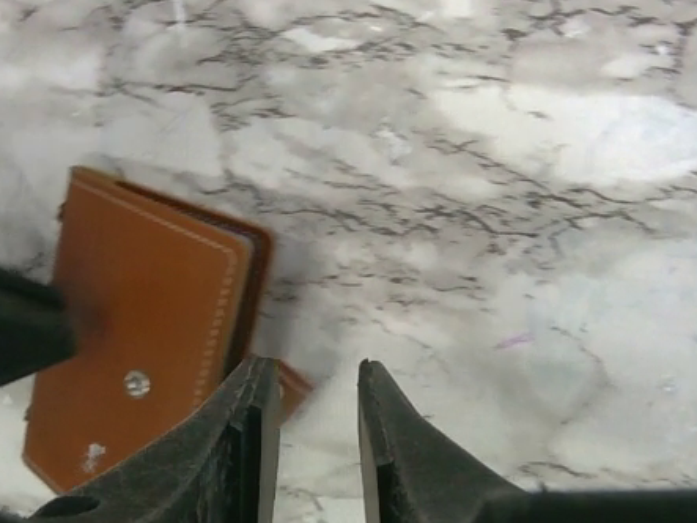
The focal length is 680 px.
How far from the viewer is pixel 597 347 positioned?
187 mm

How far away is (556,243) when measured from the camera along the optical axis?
187mm

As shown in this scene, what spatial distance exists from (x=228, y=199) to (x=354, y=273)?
4.6 centimetres

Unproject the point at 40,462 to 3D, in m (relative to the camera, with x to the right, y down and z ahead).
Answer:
(-0.103, 0.067, 0.224)

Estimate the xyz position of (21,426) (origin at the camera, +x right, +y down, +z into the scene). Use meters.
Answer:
(-0.123, 0.062, 0.252)

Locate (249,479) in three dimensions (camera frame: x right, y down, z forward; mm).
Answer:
(-15, 32, 100)

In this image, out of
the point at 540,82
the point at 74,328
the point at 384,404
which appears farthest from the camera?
the point at 74,328

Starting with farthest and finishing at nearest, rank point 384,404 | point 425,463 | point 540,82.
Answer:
point 540,82, point 384,404, point 425,463

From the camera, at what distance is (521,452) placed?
0.198 meters

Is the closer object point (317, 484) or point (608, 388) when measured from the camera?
point (608, 388)

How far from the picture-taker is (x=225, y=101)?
209 millimetres

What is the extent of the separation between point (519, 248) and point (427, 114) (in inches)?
1.78

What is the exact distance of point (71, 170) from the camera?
8.39 inches

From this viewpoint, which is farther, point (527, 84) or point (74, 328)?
point (74, 328)

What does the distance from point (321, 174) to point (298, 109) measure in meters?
0.020

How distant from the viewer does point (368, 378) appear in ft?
0.416

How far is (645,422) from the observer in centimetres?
18.6

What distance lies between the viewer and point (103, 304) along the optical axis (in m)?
0.203

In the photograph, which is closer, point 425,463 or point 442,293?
point 425,463

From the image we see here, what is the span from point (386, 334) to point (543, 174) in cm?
6.4

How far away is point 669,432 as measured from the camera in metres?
0.185

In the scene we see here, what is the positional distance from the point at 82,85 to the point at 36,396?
10.3 cm
